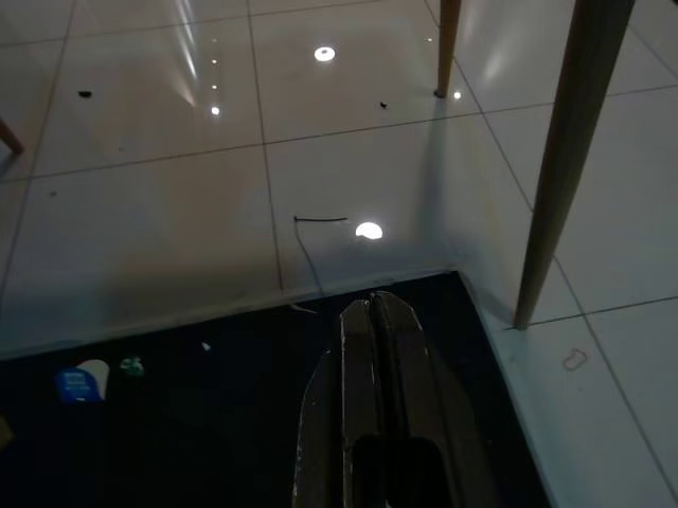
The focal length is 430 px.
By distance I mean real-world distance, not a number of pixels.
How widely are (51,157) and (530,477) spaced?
48.64 inches

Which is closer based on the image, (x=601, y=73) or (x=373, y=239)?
(x=601, y=73)

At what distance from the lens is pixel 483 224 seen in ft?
2.961

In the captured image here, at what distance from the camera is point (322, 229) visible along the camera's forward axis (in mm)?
914

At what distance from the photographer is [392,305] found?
9.6 centimetres

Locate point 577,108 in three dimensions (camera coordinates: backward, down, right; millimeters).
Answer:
(-408, -132, 225)

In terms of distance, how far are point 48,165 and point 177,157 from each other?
321 millimetres

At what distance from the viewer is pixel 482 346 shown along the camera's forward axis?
745 mm

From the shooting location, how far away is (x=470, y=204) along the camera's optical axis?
3.065ft

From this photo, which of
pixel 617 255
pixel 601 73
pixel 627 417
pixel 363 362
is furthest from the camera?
pixel 617 255

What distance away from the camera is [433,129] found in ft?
3.539

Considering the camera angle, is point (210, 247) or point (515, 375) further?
point (210, 247)

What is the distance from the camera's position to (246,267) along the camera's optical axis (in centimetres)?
87.0

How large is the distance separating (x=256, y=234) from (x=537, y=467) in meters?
0.650

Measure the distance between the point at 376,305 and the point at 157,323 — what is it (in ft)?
2.640

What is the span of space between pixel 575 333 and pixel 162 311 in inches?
29.82

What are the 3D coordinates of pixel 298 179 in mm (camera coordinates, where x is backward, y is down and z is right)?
(-1002, -157, -99)

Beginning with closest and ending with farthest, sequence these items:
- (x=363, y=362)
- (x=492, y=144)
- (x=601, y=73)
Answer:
(x=363, y=362) < (x=601, y=73) < (x=492, y=144)

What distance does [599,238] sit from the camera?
85.9 cm

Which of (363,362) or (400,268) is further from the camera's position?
(400,268)

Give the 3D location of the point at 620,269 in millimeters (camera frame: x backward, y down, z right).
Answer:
(-820, 43, 533)

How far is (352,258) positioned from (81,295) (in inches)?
21.33

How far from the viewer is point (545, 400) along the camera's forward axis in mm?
689
